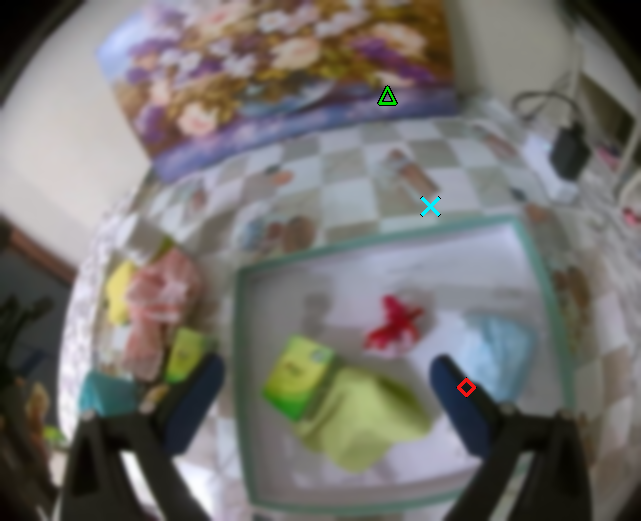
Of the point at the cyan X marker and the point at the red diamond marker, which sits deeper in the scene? point at the cyan X marker
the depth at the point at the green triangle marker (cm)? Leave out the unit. 30
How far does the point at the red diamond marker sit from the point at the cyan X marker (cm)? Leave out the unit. 22
